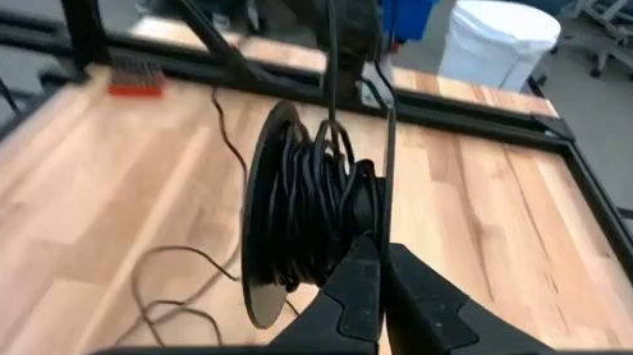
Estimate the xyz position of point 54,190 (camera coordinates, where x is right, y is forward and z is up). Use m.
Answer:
(-0.263, 0.429, -0.014)

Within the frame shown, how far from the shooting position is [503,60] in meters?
1.564

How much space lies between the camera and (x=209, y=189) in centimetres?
46.0

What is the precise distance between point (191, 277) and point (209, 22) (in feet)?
1.166

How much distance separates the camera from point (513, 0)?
7.300 feet

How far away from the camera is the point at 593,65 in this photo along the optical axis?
2997mm

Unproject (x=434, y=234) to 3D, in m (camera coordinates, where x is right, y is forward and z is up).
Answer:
(0.133, 0.458, -0.064)

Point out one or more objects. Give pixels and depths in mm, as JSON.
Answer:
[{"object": "black spool", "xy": [297, 217], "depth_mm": 125}]

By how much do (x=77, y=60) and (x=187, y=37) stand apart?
0.562 feet

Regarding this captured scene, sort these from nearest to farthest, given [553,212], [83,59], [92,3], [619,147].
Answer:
1. [553,212]
2. [92,3]
3. [83,59]
4. [619,147]

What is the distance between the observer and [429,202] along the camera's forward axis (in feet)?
1.629

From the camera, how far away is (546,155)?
61.3 cm

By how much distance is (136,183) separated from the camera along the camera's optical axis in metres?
0.453

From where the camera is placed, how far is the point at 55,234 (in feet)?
1.283

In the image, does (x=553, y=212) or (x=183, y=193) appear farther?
(x=553, y=212)

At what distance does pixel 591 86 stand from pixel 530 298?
295.4cm

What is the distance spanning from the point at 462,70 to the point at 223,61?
1.318 m
